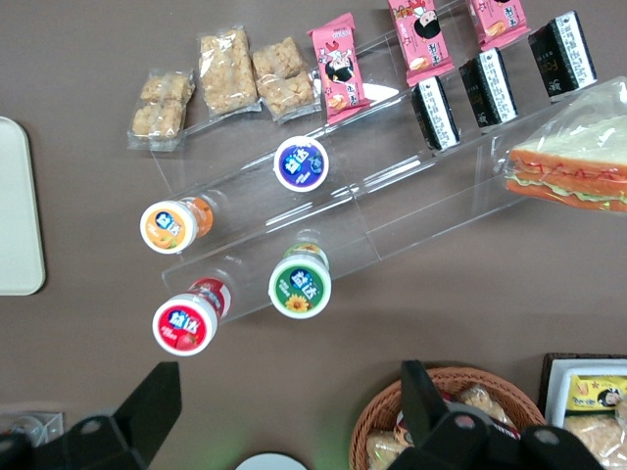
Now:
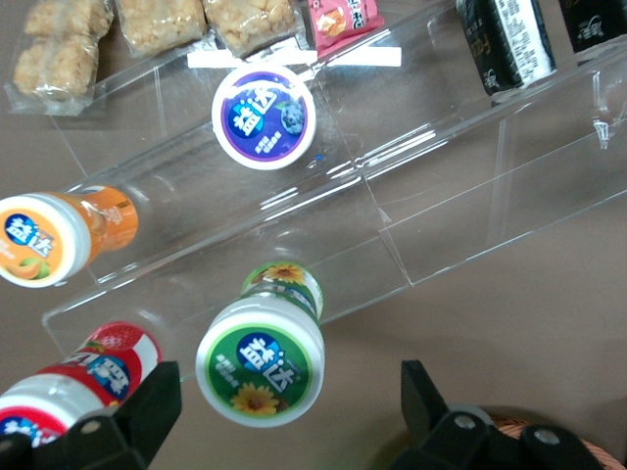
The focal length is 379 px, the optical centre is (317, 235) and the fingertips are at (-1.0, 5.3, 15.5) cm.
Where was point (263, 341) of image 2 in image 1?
[302, 273]
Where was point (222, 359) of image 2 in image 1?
[282, 282]
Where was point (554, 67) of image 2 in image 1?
[459, 140]
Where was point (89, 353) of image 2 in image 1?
[201, 288]
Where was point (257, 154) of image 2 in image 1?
[296, 183]
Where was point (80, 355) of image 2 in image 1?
[197, 289]
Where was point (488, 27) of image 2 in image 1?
[423, 117]
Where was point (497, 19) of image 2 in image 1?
[427, 114]
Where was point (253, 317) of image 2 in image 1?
[298, 261]
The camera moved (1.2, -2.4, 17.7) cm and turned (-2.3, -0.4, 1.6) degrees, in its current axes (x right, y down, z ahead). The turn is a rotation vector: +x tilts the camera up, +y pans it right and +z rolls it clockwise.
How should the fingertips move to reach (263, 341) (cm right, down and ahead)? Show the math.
Same point in image 1: (302, 273)
Lens distortion: small
Corrected for the turn = (302, 273) rotated by (2.3, 0.4, -1.6) degrees = (306, 258)
Disparity in y = 258 - 341 = -83 px
Pixels from centre = 258 - 235 = 23 px
Depth = (focal length · move down - pixels from centre · move ahead) / disparity = (379 · (-2.4) - 23 · 17.7) / (-83) = (-909.6 - 407.1) / (-83) = -1316.7 / (-83) = 15.9 cm
Right of the camera = (x - centre x) · depth / focal length = (263 - 317) · 15.9 / 379 = -2.3 cm
Down from the camera = (y - centre y) · depth / focal length = (341 - 235) · 15.9 / 379 = 4.4 cm
From the fingertips = (right, down, depth) - fingertips = (-2.3, 4.4, 15.9) - (-1.0, 5.3, 15.5) = (-1.3, -0.9, 0.4) cm
Is that point where the fingertips would close? maybe
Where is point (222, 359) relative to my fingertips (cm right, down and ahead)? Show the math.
Same point in image 1: (282, 282)
Lens distortion: small
Corrected for the turn = (282, 282) rotated by (2.3, 0.4, -1.6) degrees = (286, 268)
Disparity in y = 268 - 359 = -91 px
Pixels from centre = 268 - 235 = 33 px
Depth = (focal length · move down - pixels from centre · move ahead) / disparity = (379 · (-2.4) - 33 · 17.7) / (-91) = (-909.6 - 584.1) / (-91) = -1493.7 / (-91) = 16.4 cm
Right of the camera = (x - centre x) · depth / focal length = (222 - 317) · 16.4 / 379 = -4.1 cm
Down from the camera = (y - centre y) · depth / focal length = (359 - 235) · 16.4 / 379 = 5.4 cm
From the fingertips = (right, down, depth) - fingertips = (-4.1, 5.4, 16.4) - (-1.0, 5.3, 15.5) = (-3.1, 0.1, 0.9) cm
Is that point where the fingertips would close? maybe
